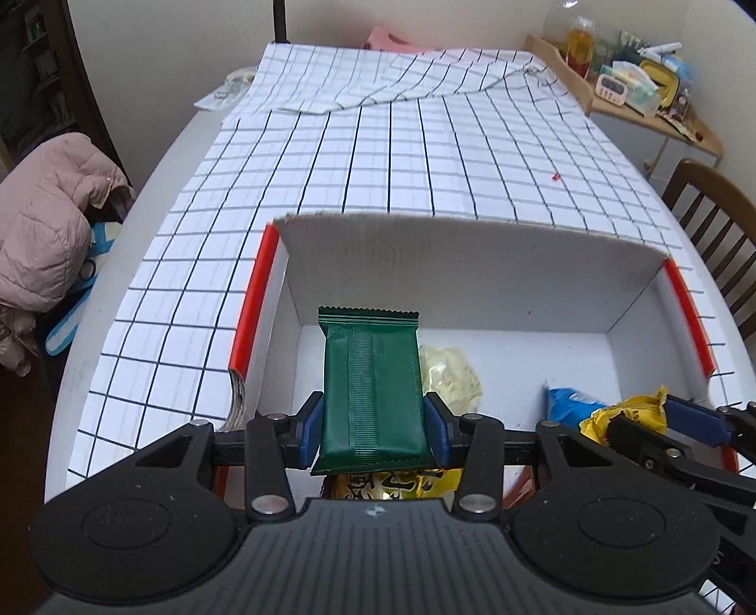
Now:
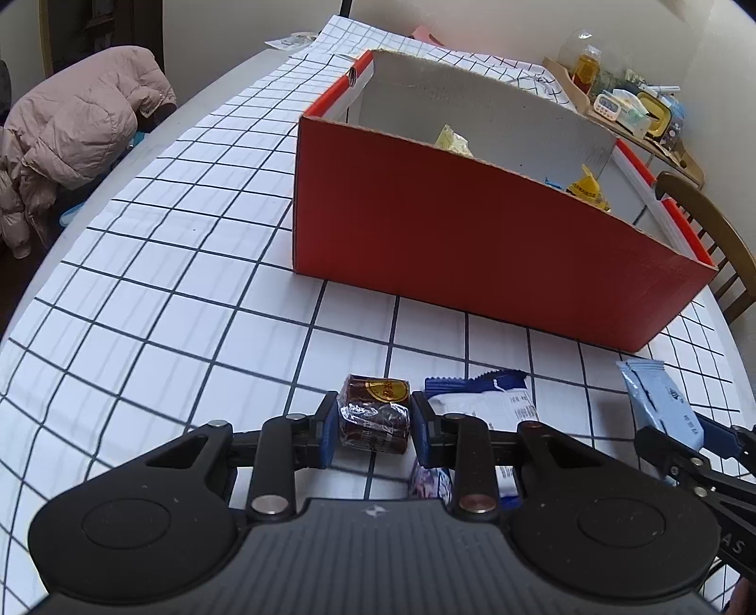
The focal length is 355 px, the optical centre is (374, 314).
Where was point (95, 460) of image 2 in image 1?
out of view
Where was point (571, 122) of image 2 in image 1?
[602, 253]
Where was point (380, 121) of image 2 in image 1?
[323, 302]
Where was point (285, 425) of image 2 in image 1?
on the gripper
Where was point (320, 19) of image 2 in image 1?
[258, 46]
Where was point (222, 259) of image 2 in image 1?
hidden
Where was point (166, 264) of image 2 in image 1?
hidden
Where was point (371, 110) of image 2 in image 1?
[305, 294]
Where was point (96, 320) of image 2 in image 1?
out of view
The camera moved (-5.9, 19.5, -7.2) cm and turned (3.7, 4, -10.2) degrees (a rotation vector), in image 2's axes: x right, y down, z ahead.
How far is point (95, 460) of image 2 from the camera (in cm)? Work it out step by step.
In image 1: out of view, so can't triangulate
Estimated depth ≈ 12.8 cm
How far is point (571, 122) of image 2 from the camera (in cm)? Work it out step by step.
In image 1: (602, 253)
Lens distortion: too large to triangulate
Estimated depth ≈ 28.2 cm
